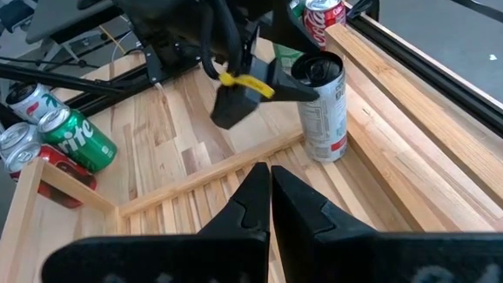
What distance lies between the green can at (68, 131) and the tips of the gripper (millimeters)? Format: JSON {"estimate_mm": 442}
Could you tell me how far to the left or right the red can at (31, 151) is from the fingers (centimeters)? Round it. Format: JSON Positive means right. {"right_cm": -33}
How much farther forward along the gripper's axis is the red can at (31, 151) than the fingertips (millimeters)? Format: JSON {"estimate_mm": 273}
